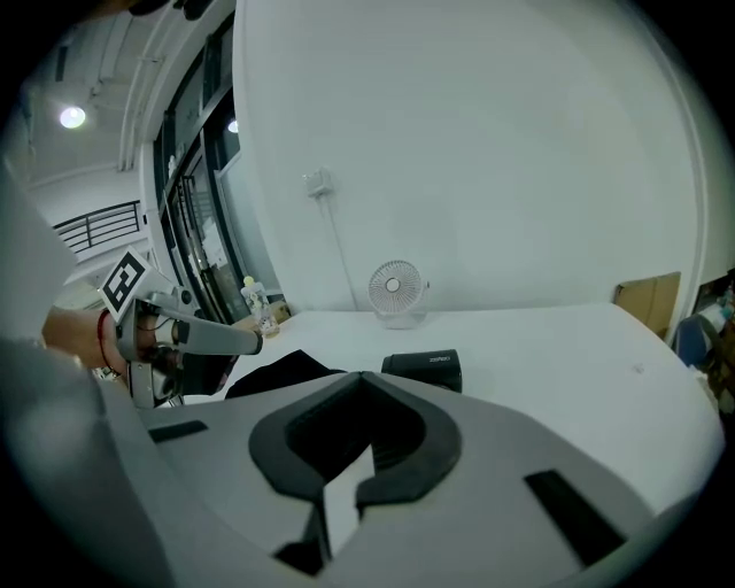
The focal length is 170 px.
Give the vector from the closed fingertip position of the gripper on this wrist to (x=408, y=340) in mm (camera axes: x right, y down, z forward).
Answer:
(111, 69, 298)

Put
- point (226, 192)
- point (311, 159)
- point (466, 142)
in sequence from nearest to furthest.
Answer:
point (466, 142) → point (311, 159) → point (226, 192)

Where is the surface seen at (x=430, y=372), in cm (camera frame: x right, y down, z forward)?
(9.0, 11.5, 22.0)

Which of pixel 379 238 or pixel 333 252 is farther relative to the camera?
pixel 333 252

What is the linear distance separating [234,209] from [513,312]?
1934 millimetres

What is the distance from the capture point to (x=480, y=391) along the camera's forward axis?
219mm

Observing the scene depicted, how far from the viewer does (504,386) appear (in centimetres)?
20.8

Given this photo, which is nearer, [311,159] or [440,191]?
[440,191]

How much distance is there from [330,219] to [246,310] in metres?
1.63

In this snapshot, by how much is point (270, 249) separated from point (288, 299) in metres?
0.26

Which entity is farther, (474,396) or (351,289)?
(351,289)

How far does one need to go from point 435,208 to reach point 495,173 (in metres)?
0.21

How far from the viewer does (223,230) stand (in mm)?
1286

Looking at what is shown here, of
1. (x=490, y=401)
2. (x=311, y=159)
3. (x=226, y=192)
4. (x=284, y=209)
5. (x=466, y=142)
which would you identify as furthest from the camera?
(x=226, y=192)

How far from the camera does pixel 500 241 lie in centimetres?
43.3

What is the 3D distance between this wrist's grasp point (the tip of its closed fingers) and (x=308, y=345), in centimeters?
44.5

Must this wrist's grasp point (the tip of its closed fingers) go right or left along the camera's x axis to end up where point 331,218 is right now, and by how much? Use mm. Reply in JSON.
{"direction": "left", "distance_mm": 119}

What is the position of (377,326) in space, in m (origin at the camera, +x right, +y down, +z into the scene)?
(0.035, 0.110, 0.510)

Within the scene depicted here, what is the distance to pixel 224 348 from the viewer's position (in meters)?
0.13

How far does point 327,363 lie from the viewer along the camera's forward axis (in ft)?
1.30

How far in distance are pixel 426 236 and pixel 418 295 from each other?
222mm

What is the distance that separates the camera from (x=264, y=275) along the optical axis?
1.38 m

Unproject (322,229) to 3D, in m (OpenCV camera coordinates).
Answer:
(-0.167, -0.235, 0.639)

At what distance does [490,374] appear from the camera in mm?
239

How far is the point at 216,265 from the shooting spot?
5.342ft

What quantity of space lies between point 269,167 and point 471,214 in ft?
2.65

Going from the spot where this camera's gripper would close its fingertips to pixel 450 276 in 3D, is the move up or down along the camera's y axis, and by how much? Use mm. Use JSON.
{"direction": "up", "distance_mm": 97}
